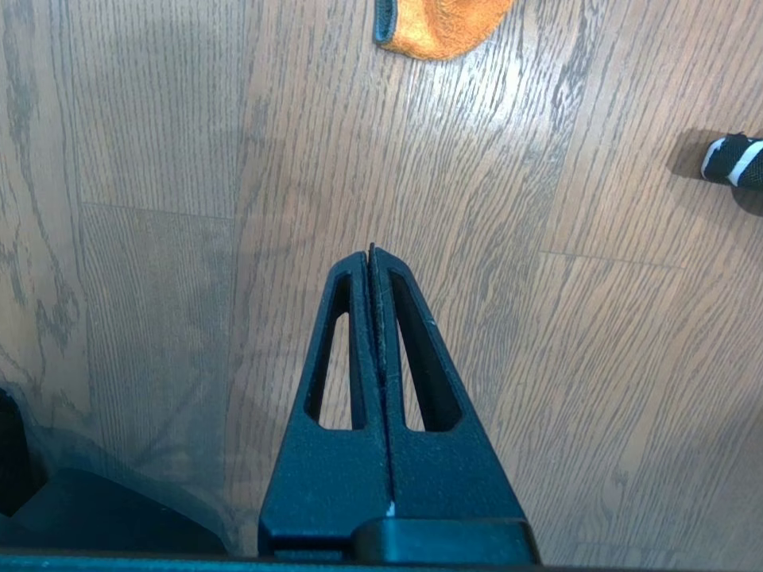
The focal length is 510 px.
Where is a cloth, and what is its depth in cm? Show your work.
Position in the image: (425, 28)
Endpoints: (374, 29), (493, 29)
Span in the image = 493 − 374 = 119 px
Real span ≈ 8.3 cm
Distance from the camera = focal length × real span / span in the image = 510 × 8.3 / 119 = 35.6 cm
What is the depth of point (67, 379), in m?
0.483
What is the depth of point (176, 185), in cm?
41.3
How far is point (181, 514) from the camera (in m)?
0.530
